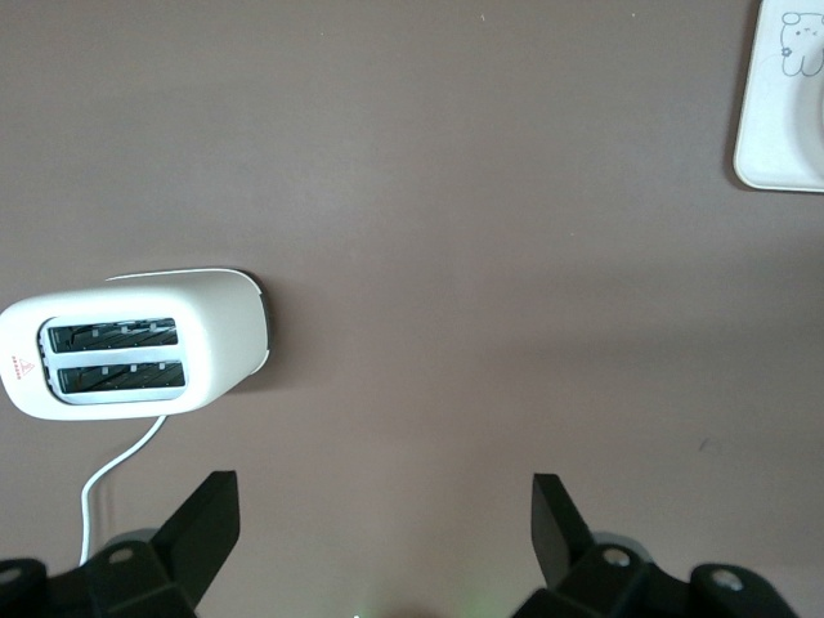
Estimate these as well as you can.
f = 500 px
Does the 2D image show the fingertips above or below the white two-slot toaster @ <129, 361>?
below
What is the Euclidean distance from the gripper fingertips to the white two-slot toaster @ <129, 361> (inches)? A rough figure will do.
16 inches
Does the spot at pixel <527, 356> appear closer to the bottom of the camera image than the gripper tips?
no
